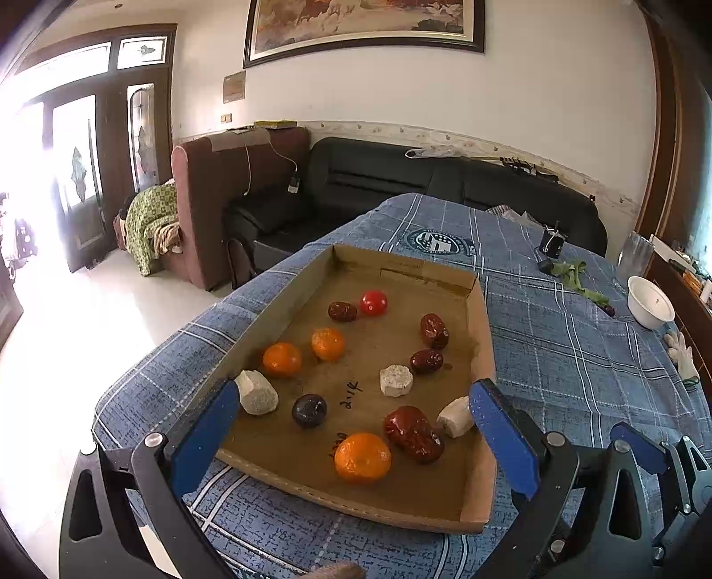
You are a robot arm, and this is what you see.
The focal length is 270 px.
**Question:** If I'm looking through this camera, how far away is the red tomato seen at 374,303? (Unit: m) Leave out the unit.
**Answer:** 0.288

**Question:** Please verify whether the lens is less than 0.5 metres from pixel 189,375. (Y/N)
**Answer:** Y.

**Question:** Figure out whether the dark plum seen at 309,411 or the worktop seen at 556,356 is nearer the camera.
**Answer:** dark plum

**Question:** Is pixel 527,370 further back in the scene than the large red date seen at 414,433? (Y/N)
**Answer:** Y.

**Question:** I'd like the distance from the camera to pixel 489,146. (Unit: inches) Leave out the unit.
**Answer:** 50.1

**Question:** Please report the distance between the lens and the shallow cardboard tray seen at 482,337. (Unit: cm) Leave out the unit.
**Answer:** 25.2

